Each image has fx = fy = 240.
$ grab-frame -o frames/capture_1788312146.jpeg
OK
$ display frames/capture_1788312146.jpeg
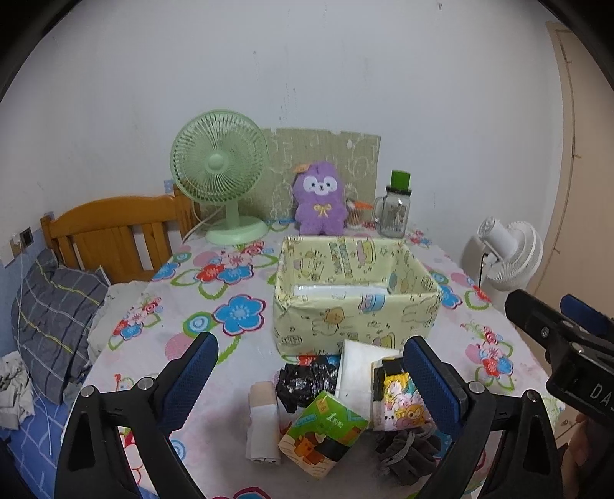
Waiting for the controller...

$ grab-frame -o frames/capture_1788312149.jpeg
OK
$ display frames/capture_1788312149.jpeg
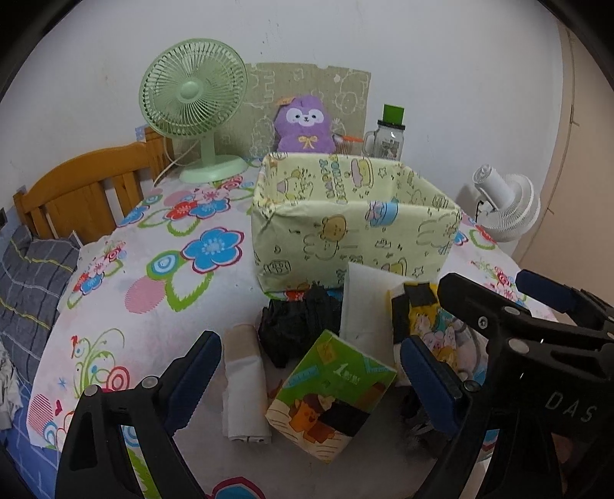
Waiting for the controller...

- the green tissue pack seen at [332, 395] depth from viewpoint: 12.3 centimetres.
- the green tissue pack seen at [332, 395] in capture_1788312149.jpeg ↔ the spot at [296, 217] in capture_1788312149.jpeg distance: 12.3 centimetres.
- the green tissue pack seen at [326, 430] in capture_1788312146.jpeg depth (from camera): 16.8 centimetres.
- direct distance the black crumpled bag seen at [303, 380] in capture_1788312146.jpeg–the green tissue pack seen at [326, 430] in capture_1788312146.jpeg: 6.8 centimetres.
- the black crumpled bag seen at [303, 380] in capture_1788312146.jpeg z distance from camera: 22.9 centimetres.
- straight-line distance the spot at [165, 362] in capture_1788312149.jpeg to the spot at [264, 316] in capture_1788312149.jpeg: 10.0 centimetres.
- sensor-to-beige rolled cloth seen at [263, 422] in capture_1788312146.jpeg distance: 19.3 centimetres.
